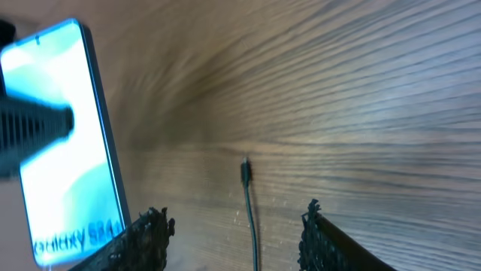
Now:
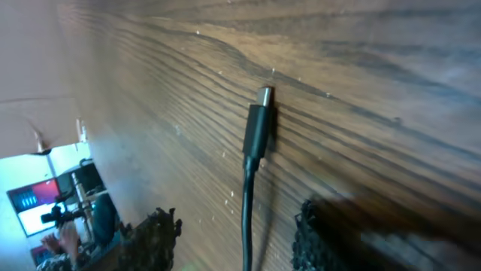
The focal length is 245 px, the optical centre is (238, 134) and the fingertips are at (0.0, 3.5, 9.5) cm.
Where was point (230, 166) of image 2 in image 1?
[234, 198]
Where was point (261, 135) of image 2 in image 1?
[246, 172]
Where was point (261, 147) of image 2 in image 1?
[247, 177]
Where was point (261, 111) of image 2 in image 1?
[245, 165]
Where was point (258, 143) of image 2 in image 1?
[246, 176]
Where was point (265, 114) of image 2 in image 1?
[247, 166]
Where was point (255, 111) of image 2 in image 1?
[243, 165]
